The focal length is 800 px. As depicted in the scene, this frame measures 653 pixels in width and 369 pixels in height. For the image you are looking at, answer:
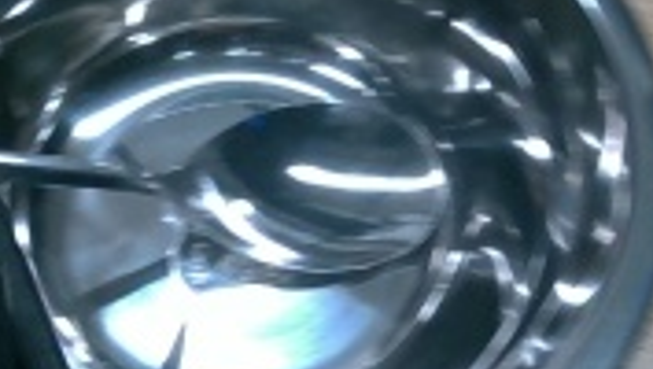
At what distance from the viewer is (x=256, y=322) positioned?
14.9 centimetres

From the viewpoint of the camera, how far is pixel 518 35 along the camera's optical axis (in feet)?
0.481

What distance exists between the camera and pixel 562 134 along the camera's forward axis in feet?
0.445

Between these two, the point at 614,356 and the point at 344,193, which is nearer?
the point at 614,356

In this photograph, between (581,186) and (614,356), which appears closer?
(614,356)

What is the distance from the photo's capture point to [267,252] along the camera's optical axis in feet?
0.497

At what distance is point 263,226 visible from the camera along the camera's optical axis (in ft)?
0.495

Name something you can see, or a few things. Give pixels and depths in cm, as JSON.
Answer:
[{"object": "spoon", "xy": [296, 193], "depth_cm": 15.0}, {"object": "steel bowl", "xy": [204, 223], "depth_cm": 15.4}]

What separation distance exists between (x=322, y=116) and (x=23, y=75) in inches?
2.26

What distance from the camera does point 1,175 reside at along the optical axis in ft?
0.412

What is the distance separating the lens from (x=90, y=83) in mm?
163

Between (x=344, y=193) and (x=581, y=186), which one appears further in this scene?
(x=344, y=193)

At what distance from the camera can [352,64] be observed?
168 millimetres

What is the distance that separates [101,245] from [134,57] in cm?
4.0

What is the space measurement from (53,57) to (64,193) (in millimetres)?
27

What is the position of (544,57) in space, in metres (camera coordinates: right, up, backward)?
(0.038, 0.022, -0.142)

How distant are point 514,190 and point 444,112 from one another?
0.076ft

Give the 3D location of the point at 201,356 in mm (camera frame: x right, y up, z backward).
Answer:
(-23, -32, -146)
